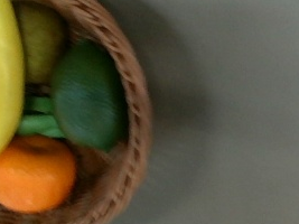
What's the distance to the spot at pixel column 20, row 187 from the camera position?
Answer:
That's 38.4 cm.
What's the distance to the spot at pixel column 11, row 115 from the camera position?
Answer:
That's 36.6 cm.
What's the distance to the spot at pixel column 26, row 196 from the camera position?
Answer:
That's 38.6 cm.
